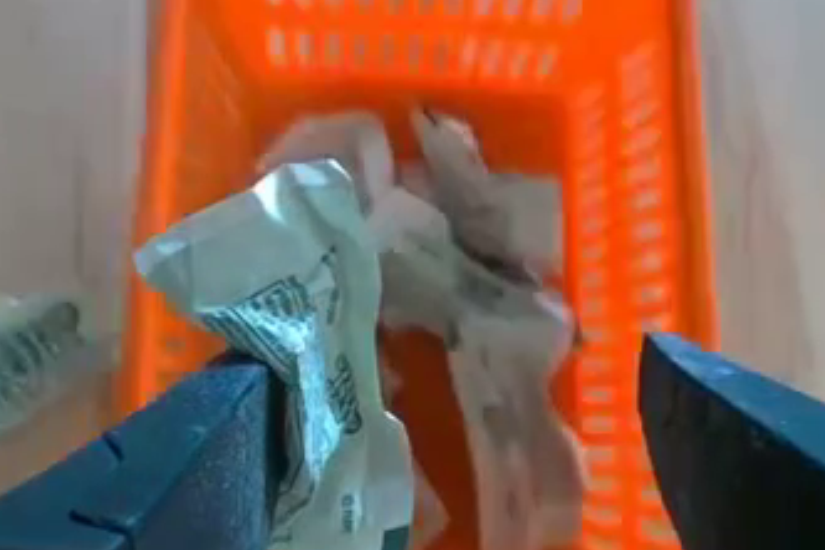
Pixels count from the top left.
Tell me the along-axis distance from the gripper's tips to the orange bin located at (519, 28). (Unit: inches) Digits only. 4.3
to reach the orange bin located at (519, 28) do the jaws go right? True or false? true
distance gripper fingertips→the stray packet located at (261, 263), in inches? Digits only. 1.3
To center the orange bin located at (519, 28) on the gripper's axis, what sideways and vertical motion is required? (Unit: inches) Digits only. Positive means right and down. [0.8, -1.3]
